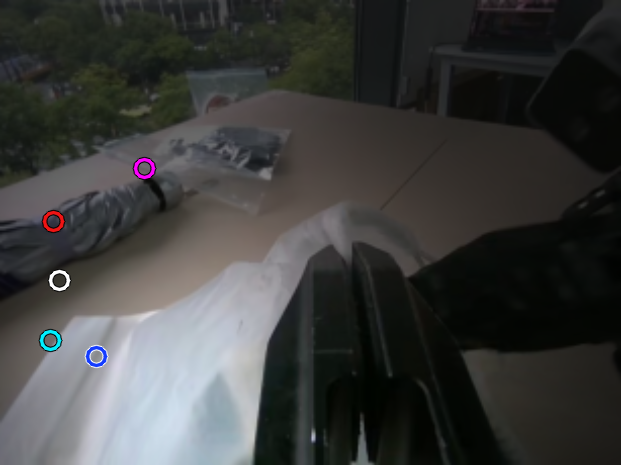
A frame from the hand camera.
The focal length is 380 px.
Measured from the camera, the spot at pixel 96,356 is 232 millimeters away.
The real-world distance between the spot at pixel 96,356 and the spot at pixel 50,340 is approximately 40 millimeters.
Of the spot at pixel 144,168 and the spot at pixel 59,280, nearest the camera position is the spot at pixel 59,280.
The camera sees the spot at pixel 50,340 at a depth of 245 millimeters.
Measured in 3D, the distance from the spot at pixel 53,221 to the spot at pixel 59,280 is 49 millimeters.
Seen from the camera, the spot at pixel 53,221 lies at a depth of 286 millimeters.
